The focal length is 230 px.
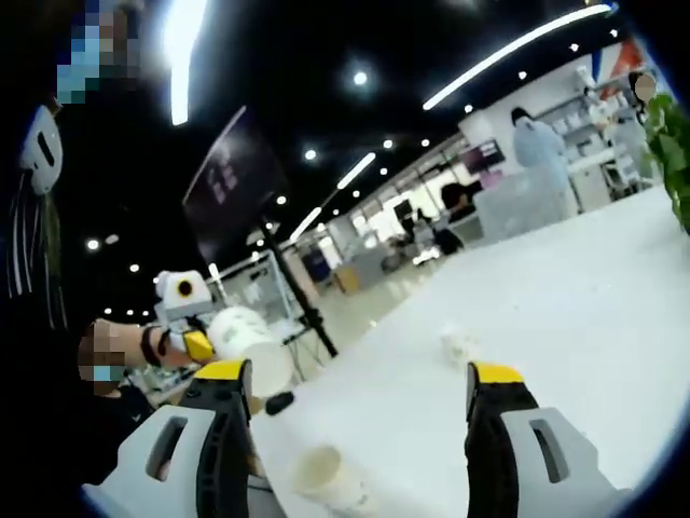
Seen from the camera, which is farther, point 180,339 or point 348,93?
point 348,93

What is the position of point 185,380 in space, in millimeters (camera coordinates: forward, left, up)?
(1317, 1421, -975)

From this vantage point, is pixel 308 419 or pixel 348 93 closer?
pixel 308 419

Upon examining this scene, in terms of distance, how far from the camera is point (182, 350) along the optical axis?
198mm

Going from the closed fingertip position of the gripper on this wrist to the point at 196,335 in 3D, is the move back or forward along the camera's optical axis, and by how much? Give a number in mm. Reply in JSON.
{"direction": "forward", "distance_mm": 62}

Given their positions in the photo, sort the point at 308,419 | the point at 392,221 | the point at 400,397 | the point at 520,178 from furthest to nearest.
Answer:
the point at 392,221
the point at 520,178
the point at 308,419
the point at 400,397

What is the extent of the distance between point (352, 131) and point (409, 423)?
3942mm

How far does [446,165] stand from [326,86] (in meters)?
3.797

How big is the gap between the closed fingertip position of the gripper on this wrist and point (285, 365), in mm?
89

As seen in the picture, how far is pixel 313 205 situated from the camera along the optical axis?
5.166 meters

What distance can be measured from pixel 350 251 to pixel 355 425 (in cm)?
507.5

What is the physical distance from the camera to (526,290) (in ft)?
1.493

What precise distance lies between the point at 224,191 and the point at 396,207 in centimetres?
462.2

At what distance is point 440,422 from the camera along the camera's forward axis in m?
0.264

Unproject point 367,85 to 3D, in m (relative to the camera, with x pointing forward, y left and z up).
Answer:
(2.437, -0.139, 2.418)

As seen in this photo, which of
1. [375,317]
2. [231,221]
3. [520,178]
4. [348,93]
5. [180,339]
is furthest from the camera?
[375,317]

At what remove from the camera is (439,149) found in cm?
495.9

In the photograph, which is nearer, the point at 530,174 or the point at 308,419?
the point at 308,419

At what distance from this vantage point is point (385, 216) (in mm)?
5290

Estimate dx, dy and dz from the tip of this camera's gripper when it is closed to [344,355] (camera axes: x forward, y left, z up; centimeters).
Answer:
(57.0, 5.1, -24.3)

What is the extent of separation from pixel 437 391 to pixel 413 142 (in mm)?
5187

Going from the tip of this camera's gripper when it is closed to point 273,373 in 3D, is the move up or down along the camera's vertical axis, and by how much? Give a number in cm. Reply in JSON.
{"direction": "down", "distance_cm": 3.7}

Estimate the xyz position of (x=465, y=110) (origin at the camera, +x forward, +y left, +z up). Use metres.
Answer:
(3.655, -2.290, 3.226)

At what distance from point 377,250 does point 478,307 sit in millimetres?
4857

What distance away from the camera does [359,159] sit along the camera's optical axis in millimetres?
4366

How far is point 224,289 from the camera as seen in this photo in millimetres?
5391

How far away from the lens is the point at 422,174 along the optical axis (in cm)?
519.4
